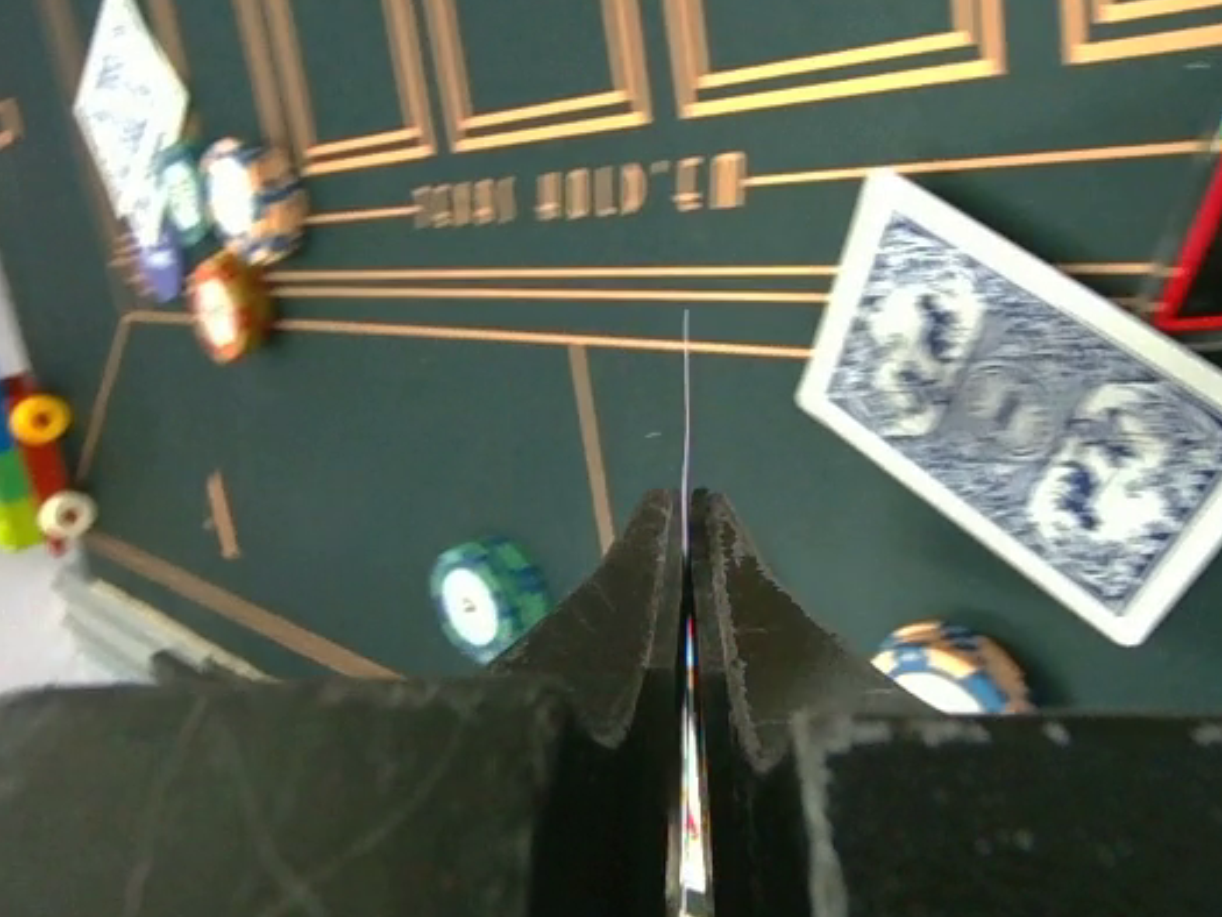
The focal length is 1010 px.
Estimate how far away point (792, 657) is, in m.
0.09
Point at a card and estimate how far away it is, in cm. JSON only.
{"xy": [1039, 413], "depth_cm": 19.2}
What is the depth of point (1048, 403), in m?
0.19
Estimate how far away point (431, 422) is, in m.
0.35
